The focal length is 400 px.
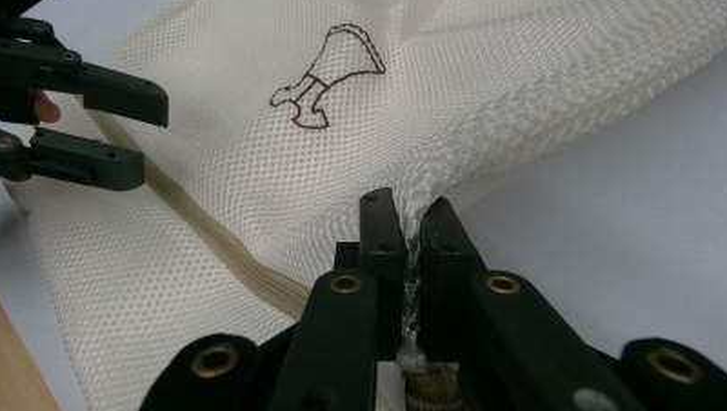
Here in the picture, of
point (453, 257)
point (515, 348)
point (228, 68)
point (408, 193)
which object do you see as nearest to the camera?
point (515, 348)

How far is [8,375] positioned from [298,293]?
18.1 centimetres

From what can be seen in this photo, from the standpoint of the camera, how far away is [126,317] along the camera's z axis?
0.187 m

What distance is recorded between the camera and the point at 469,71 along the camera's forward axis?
22.8cm

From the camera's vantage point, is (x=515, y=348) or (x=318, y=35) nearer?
(x=515, y=348)

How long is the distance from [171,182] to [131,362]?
0.108 meters

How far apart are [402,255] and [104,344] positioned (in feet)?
0.553

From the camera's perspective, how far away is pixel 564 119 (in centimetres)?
12.7

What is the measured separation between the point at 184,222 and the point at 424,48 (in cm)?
18.0

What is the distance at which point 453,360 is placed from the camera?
3.19 inches

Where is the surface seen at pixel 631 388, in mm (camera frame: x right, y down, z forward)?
(39, 26, 56)

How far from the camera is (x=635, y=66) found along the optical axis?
0.487ft

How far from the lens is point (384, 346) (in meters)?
0.084

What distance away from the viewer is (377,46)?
255mm

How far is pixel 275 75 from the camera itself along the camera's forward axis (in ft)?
0.876

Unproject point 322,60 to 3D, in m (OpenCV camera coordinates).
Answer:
(-0.026, -0.093, 0.255)

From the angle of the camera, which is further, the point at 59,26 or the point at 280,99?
the point at 59,26

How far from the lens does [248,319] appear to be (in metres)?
0.181

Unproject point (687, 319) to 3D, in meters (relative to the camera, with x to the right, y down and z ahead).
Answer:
(0.128, 0.045, 0.153)

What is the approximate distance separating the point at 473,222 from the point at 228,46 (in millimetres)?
229

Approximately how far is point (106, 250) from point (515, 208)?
211 millimetres

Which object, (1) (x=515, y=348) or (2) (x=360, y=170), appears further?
(2) (x=360, y=170)

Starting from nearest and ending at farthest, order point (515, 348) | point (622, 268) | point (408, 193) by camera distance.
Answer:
point (515, 348) → point (408, 193) → point (622, 268)
